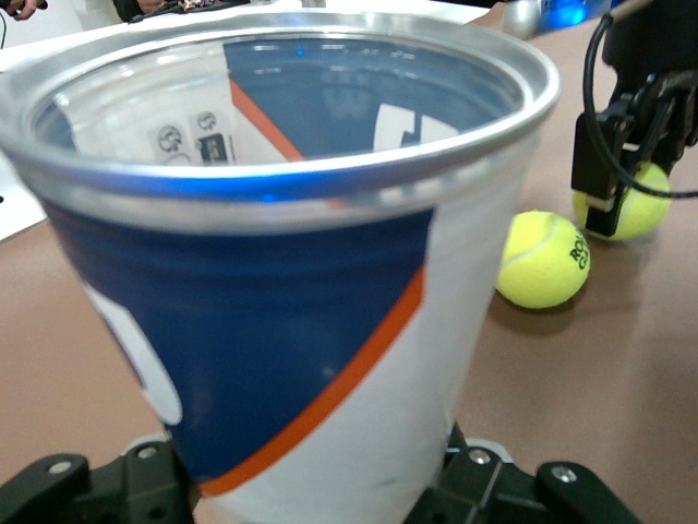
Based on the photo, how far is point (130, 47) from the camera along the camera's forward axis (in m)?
0.102

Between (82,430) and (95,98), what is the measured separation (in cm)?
21.9

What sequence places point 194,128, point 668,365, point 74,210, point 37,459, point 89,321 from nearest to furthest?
point 74,210 < point 194,128 < point 37,459 < point 668,365 < point 89,321

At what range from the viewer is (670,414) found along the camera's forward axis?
24.8 centimetres

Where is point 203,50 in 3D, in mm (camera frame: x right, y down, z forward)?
(-39, -57, 111)

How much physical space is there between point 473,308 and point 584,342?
10.00 inches

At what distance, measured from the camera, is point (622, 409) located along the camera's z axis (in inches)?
9.87

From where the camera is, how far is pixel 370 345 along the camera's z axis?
6.8 centimetres

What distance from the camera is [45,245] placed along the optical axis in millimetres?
372

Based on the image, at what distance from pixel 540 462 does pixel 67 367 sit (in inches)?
11.69

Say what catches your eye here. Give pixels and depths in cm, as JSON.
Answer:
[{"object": "gripped ball", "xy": [642, 202], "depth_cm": 32.2}, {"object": "free ball", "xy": [543, 259], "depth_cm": 27.5}]

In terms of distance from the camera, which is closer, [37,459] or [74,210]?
[74,210]

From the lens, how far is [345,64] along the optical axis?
0.392 ft

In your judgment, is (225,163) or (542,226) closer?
(225,163)

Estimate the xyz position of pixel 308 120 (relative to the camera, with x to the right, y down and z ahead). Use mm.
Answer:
(-14, -45, 130)

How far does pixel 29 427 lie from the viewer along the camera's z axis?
0.807 ft

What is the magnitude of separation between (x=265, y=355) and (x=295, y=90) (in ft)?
0.292

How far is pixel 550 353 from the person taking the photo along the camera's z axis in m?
0.282
